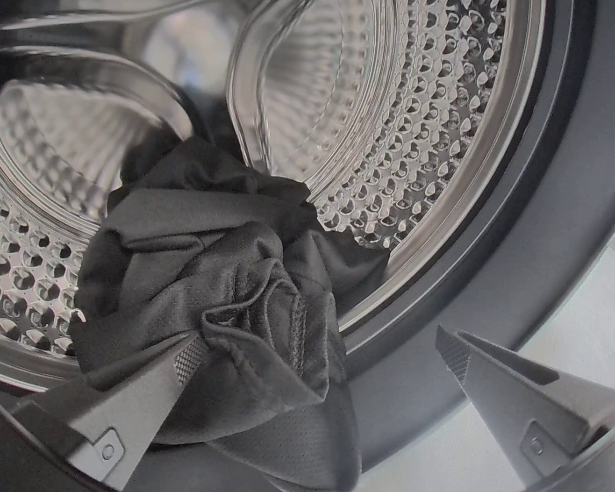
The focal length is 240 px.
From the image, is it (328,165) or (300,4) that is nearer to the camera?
(300,4)

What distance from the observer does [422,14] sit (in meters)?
0.181

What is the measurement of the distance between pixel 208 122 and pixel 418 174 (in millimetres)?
236

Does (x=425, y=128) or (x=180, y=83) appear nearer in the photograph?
(x=180, y=83)

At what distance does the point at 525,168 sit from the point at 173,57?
0.850ft

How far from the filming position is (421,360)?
4.89 inches

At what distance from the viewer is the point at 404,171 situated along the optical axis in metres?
0.277

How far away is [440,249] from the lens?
0.142 meters

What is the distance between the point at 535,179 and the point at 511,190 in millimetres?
15

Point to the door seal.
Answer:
(608, 131)

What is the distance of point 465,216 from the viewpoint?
0.422 feet

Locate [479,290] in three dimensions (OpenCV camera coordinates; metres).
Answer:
(0.097, 0.028, 0.120)

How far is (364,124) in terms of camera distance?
0.324m

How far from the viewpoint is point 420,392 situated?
0.116 m

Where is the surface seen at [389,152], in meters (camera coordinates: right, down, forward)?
(0.109, -0.122, 0.294)

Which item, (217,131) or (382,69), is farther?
(382,69)

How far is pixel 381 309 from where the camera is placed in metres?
0.151

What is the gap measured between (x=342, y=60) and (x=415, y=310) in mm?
342
